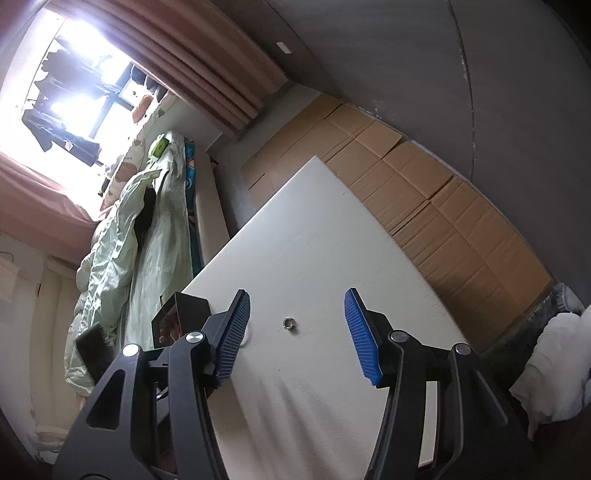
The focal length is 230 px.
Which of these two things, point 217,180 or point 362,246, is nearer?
point 362,246

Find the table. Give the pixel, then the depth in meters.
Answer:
(314, 240), 0.254 meters

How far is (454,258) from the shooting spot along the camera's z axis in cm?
51.2

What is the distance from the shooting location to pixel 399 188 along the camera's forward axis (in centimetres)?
68.7

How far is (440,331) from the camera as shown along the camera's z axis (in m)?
0.143

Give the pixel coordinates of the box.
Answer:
(177, 318)

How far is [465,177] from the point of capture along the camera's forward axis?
21.48 inches

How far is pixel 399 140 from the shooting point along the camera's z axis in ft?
2.439

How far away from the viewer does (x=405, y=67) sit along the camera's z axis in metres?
0.400

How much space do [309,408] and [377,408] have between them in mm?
72

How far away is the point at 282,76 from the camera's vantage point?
4.278 ft

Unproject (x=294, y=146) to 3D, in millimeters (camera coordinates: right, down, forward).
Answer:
(-11, -473, 1115)

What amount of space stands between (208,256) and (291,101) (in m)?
1.167

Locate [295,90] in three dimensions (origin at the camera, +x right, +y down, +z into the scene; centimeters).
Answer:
(-0.7, -103.3, 136.5)

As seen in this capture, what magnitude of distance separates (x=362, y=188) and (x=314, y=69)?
27.62 inches

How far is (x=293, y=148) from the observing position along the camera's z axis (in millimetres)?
1112

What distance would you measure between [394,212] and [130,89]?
2716 mm

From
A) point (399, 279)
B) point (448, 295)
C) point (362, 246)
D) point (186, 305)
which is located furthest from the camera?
point (448, 295)

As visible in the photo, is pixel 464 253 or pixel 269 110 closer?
pixel 464 253
